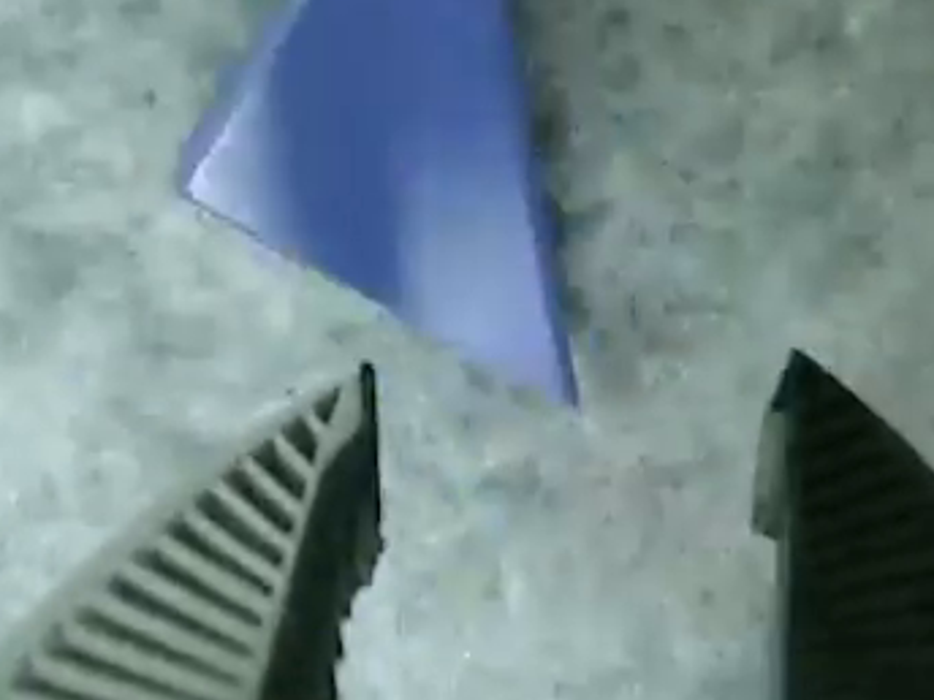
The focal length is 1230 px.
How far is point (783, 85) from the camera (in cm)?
11.4
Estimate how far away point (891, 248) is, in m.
0.127
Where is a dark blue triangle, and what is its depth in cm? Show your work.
Location: (365, 145)
Edges: (202, 123), (521, 70)
Size in the image = √((521 − 202)² + (123 − 70)²) = 323 px
Real size ≈ 3.0 cm
Depth = focal length × real size ÷ size in the image = 1230 × 3.0 ÷ 323 = 11.4 cm
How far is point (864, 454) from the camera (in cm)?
10.8
